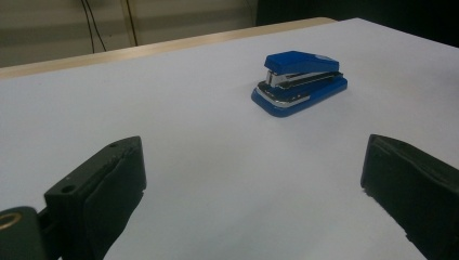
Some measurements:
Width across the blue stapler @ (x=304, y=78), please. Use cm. ~6.7 cm
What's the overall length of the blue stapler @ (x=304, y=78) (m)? ~0.114 m
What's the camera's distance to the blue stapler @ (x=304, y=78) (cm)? ~28.1 cm
